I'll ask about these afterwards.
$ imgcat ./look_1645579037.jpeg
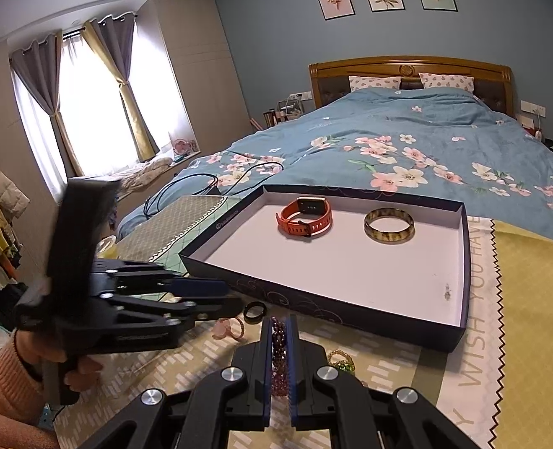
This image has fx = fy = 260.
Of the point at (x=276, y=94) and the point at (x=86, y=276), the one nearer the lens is the point at (x=86, y=276).
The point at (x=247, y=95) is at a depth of 280.1 cm.
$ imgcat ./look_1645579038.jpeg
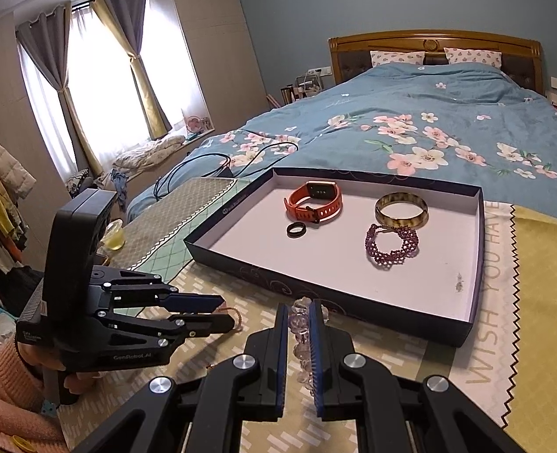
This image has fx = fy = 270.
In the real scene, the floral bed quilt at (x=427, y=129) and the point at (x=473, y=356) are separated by 73.0 cm, point to point.
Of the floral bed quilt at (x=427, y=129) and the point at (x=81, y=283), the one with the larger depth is the floral bed quilt at (x=427, y=129).
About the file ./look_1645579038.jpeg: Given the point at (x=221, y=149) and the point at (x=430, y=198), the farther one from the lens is the point at (x=221, y=149).
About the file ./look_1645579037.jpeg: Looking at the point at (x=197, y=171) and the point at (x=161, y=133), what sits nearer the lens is the point at (x=197, y=171).
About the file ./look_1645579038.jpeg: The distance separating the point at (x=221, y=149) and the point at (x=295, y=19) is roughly 204.6 cm.
